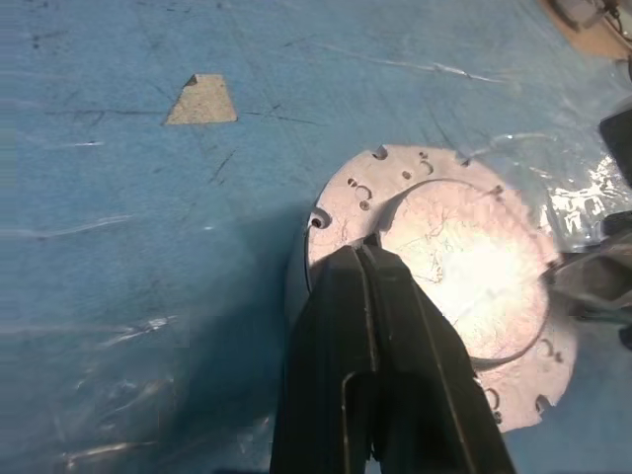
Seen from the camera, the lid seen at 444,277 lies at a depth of 113 mm.
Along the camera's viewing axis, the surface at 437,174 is 133 mm out.
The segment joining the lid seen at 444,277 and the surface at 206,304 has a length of 70 mm.
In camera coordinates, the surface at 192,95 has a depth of 149 mm.
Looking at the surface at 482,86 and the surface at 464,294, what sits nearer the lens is the surface at 464,294.
